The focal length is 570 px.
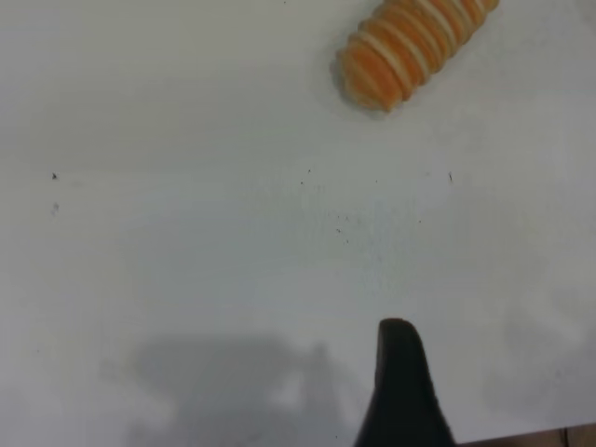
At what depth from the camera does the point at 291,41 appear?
42.0 centimetres

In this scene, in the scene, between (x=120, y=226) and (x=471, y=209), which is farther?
(x=471, y=209)

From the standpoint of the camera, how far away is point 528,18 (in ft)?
1.467

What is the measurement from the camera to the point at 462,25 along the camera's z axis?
399mm

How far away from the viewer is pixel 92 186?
0.382 m

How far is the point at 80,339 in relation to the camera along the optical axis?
0.362 m

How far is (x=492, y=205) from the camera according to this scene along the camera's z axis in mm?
413

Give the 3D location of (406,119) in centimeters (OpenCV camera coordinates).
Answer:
(7.5, -8.1, 41.9)

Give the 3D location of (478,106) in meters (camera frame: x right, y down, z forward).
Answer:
(0.129, -0.092, 0.427)

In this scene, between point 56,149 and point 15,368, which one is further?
point 56,149

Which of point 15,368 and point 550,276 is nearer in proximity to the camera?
point 15,368

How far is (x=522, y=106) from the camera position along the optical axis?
432mm

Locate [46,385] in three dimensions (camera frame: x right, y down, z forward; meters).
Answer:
(-0.159, 0.095, 0.354)

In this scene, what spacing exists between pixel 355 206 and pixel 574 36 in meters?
0.225

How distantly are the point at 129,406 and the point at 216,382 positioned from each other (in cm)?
5.4

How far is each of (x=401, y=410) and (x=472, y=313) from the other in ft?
1.051

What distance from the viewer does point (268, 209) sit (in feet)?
1.289

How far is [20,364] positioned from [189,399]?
10.5cm

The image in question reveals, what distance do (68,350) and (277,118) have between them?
0.677 feet

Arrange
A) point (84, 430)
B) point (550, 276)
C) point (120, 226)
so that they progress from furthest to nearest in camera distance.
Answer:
point (550, 276) > point (120, 226) > point (84, 430)

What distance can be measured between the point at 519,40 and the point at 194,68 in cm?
24.7

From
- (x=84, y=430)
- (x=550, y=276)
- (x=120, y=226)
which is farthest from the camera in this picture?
(x=550, y=276)

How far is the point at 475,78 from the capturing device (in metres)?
0.432
